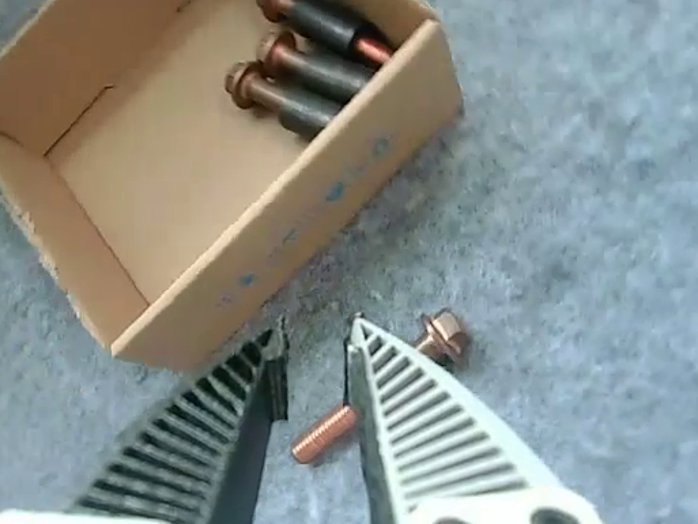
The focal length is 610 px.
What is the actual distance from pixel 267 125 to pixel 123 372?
0.402ft

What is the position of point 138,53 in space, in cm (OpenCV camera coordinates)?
(-10.4, -10.3, 29.9)

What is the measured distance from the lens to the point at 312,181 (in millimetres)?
205

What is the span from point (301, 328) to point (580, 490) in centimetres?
10.9

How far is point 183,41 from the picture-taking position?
0.296 m

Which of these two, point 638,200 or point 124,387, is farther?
point 124,387

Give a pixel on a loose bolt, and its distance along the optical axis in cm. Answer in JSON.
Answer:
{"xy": [323, 436], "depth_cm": 21.6}

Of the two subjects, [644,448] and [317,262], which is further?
[317,262]

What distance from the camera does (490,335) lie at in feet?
0.706

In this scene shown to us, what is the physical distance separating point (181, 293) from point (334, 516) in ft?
0.305

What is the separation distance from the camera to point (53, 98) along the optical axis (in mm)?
285

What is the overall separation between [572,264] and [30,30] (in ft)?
0.785

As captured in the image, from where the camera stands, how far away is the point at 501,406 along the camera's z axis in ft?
0.681

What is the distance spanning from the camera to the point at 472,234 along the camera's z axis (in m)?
0.226

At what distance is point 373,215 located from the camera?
0.791ft

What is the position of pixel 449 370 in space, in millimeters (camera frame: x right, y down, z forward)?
(35, 38, 216)

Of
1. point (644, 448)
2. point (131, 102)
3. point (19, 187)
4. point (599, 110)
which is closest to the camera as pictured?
point (644, 448)

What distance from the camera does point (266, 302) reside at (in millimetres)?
246
